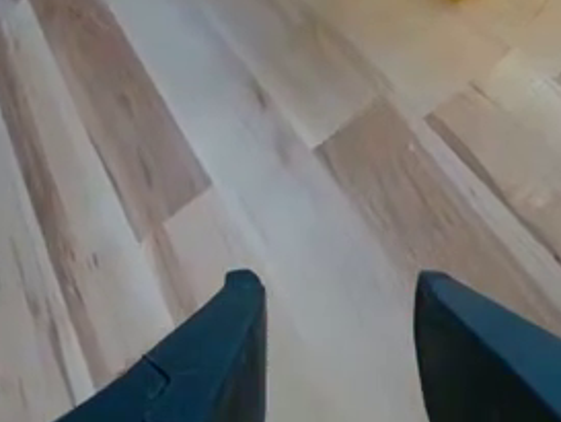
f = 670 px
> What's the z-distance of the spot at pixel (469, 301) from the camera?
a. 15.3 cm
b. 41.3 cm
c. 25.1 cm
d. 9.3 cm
d.
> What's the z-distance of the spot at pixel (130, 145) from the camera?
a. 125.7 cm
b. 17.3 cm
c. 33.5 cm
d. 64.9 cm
c.
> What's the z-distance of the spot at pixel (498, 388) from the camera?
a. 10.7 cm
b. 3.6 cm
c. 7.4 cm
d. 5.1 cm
c.
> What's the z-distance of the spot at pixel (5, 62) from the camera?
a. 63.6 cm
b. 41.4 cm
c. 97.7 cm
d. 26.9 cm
b.
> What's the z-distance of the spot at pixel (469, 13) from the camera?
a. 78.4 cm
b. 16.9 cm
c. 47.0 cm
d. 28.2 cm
d.
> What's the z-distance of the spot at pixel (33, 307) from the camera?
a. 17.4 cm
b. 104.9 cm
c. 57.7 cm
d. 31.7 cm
d.
